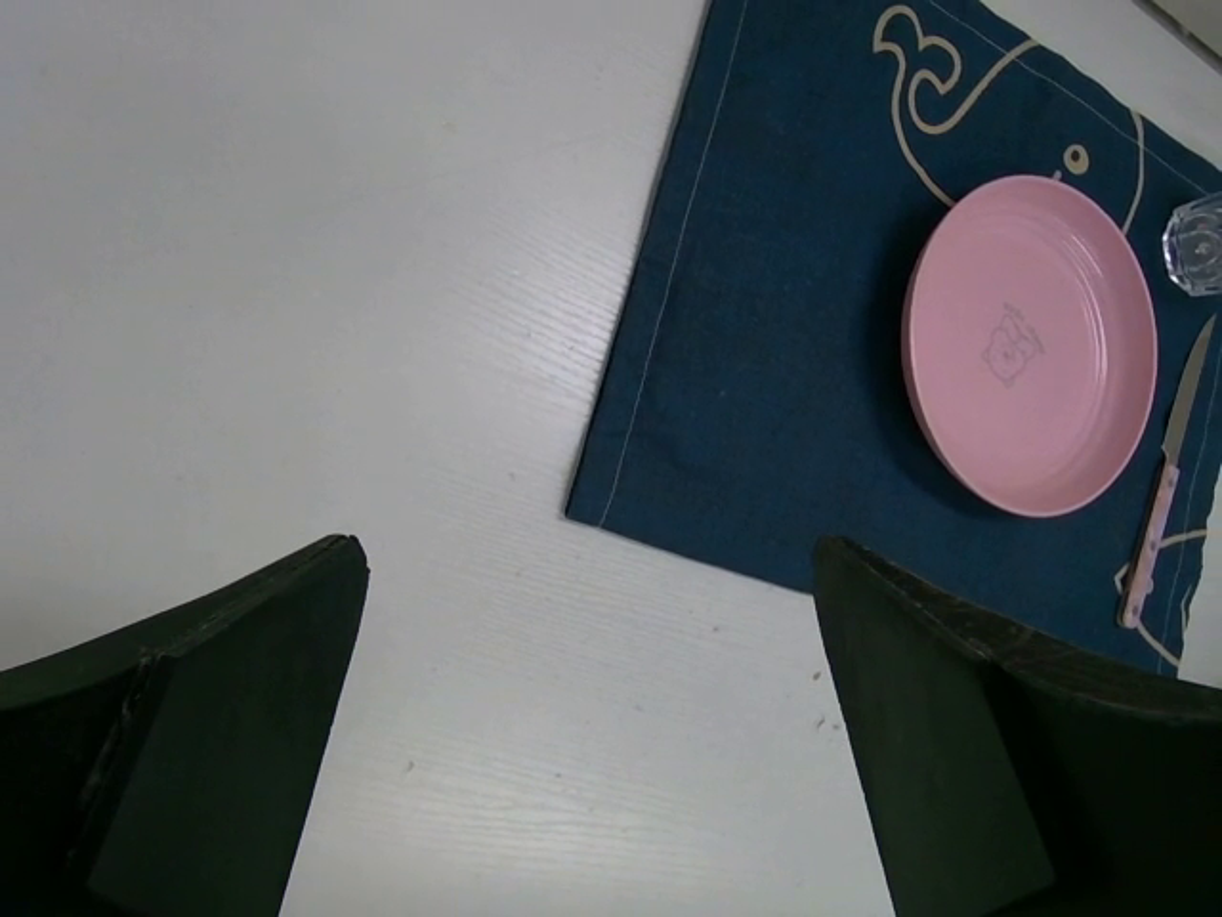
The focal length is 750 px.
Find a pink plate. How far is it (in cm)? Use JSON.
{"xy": [1028, 314], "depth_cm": 45.8}
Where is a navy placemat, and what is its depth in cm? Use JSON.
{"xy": [753, 428], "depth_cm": 39.6}
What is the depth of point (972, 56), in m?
0.45
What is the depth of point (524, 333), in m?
0.35
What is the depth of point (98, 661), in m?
0.08
